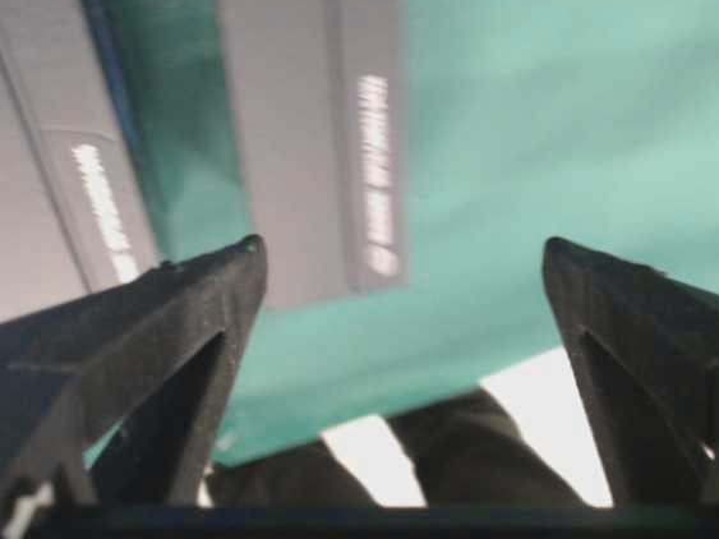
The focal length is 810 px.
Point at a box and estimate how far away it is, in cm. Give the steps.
Location: (319, 118)
Opposite edges: (236, 118), (399, 111)
Size in pixels = √((399 - 236)² + (118 - 111)²) = 163 px
Physical size ≈ 5.0 cm
Distance = focal length · physical size / size in pixels = 810 · 5.0 / 163 = 24.8 cm
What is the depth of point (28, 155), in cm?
22.5
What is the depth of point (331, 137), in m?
0.253
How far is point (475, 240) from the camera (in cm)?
39.5
